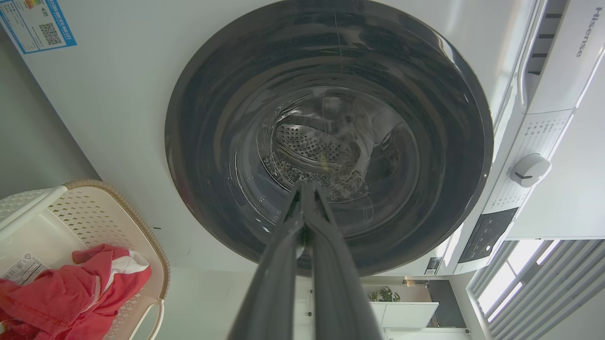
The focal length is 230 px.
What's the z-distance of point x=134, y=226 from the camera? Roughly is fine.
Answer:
Looks like 42 cm.
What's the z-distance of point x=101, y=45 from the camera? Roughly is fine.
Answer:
Looks like 32 cm.
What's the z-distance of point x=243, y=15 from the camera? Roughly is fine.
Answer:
Looks like 26 cm.
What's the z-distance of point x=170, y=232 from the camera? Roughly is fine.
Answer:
Looks like 53 cm.
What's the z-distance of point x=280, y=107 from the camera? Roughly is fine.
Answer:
Looks like 35 cm.
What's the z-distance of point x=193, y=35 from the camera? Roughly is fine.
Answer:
Looks like 29 cm.
